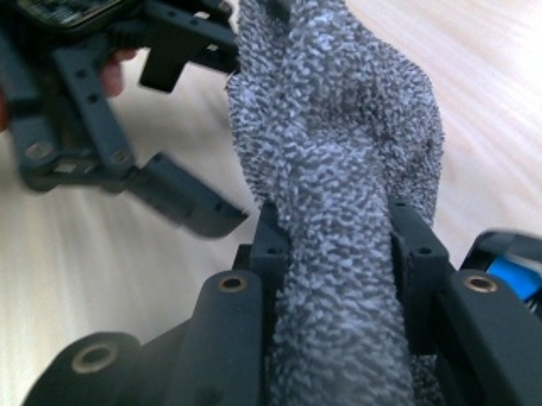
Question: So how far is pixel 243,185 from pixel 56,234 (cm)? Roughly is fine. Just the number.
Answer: 10

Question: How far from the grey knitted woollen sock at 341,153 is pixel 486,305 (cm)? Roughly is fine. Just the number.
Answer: 4

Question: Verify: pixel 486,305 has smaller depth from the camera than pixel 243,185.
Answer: yes

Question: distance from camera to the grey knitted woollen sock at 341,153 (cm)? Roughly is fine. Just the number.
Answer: 9

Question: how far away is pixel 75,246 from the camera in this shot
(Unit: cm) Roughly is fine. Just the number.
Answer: 19

